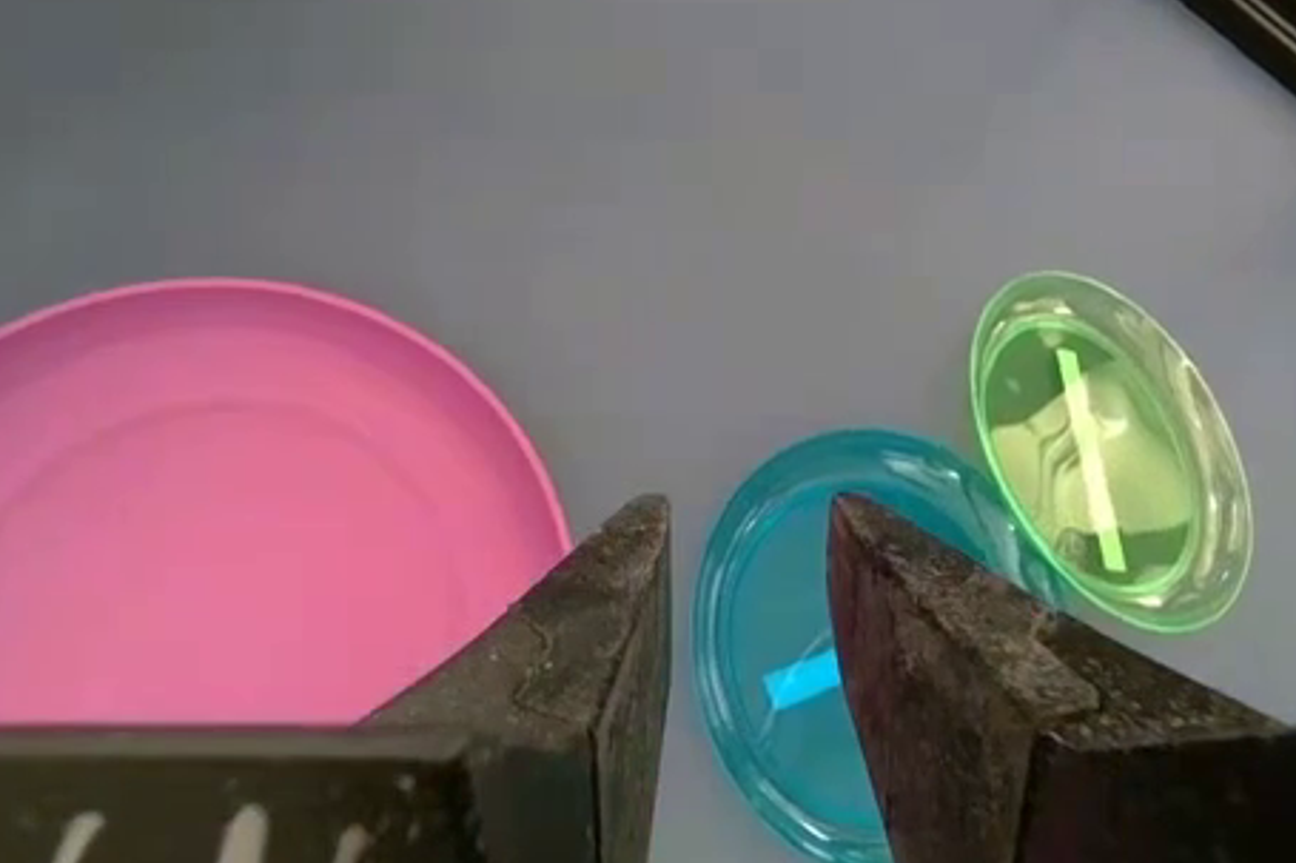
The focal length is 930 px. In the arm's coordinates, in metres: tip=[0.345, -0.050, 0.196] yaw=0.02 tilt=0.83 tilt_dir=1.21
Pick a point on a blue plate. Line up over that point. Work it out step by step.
Blue plate: pixel (764, 662)
Where the gripper would land: (467, 690)
Error right in the picture ≈ 0.095 m
Error up in the picture ≈ 0.011 m
Picture right, in the arm's axes = (cos(yaw), sin(yaw)) = (cos(0.02), sin(0.02)) = (1.000, 0.020)
Picture up, in the arm's axes = (-sin(yaw), cos(yaw)) = (-0.020, 1.000)
Move = error right × picture right + error up × picture up = 0.095 × (1.000, 0.020) + 0.011 × (-0.020, 1.000) = (0.095, 0.013) m
Goal = tip + move = (0.345, -0.050) + (0.095, 0.013) = (0.440, -0.037) m
Length of the move = √(0.095² + 0.013²) = 0.096 m
Lined up before the move (within 0.02 m)? 0.096 ≥ 0.02, so no
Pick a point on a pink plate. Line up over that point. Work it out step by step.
Pink plate: pixel (189, 511)
Where the gripper would land: (467, 690)
Error right in the picture ≈ -0.082 m
Error up in the picture ≈ 0.044 m
Picture right, in the arm's axes = (cos(yaw), sin(yaw)) = (cos(0.02), sin(0.02)) = (1.000, 0.020)
Picture up, in the arm's axes = (-sin(yaw), cos(yaw)) = (-0.020, 1.000)
Move = error right × picture right + error up × picture up = -0.082 × (1.000, 0.020) + 0.044 × (-0.020, 1.000) = (-0.083, 0.042) m
Goal = tip + move = (0.345, -0.050) + (-0.083, 0.042) = (0.262, -0.008) m
Length of the move = √((-0.083)² + 0.042²) = 0.093 m
Lined up before the move (within 0.02 m)? 0.093 ≥ 0.02, so no
